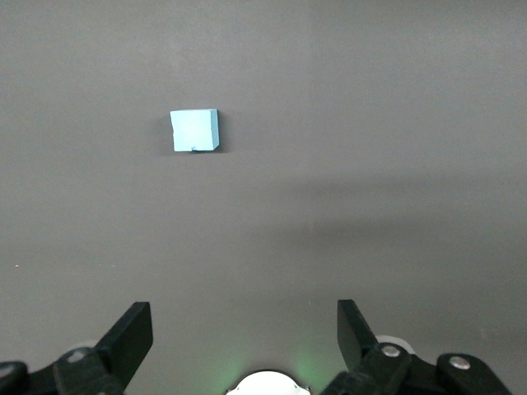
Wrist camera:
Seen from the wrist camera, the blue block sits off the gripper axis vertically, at 5.7 inches up.
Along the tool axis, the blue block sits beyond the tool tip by 13.0 inches.
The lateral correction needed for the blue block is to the left.
